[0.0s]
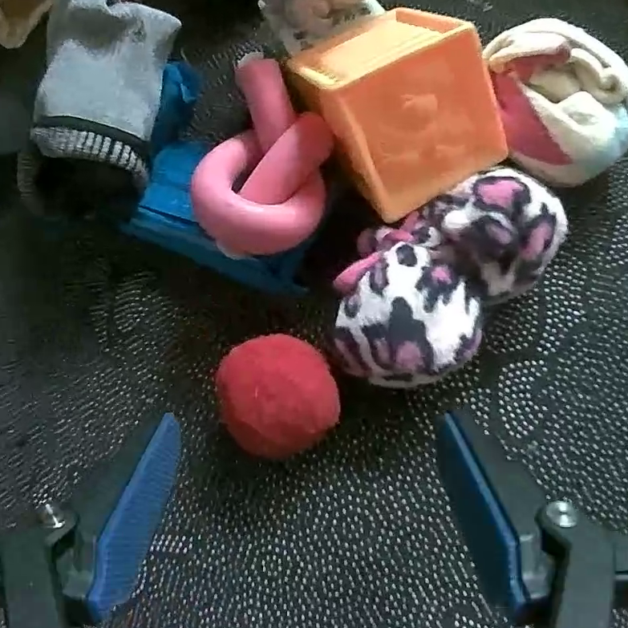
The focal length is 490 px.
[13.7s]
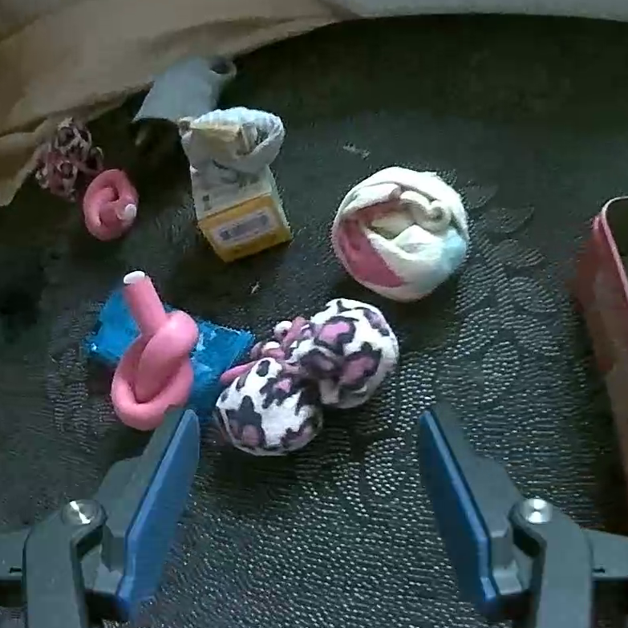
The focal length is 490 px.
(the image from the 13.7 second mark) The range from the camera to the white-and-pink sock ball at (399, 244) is 229 mm.
